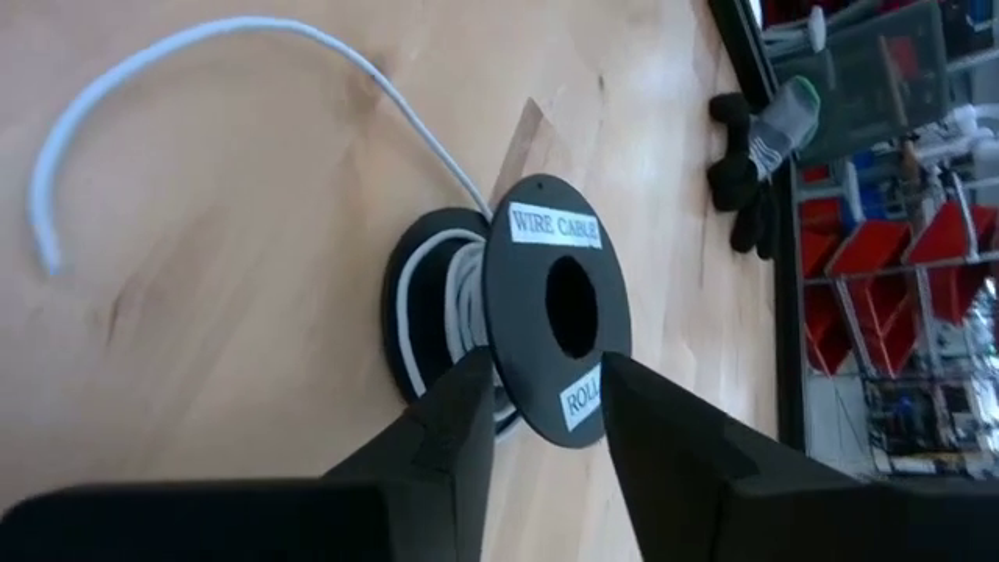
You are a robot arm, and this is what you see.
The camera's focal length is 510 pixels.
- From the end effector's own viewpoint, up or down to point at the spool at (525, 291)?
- up
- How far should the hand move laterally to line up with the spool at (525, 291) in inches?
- left: 0.2 inches
